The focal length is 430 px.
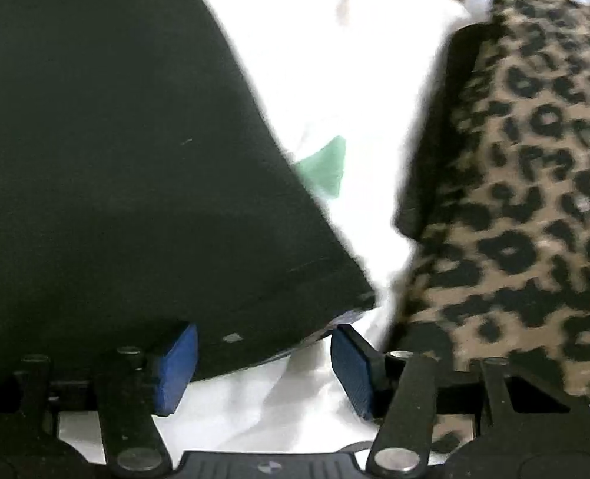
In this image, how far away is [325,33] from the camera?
311 mm

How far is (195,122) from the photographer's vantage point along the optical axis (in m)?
0.230

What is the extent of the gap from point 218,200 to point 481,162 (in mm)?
130

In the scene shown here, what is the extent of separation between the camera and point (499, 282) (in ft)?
0.636

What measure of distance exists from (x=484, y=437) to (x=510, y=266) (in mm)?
150

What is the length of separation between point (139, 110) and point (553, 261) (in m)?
0.233

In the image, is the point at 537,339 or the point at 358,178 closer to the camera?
the point at 537,339

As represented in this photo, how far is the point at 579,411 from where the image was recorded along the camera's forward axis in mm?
69

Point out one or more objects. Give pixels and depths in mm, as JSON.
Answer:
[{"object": "black garment", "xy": [40, 123], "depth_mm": 216}, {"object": "leopard-print cushion", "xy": [571, 182], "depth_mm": 195}]

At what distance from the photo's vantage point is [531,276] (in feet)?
0.628

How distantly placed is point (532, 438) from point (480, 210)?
0.519 feet

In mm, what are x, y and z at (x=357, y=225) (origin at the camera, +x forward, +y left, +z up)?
(229, -32, 7)

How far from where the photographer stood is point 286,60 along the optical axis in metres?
0.291

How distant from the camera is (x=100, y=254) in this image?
7.47 inches

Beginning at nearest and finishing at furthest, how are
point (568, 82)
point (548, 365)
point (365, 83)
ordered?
point (548, 365) < point (568, 82) < point (365, 83)

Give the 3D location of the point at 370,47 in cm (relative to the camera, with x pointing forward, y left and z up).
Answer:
(30.2, -5.7, 14.1)

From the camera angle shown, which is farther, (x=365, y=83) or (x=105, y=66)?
(x=365, y=83)

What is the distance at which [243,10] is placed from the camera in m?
0.319
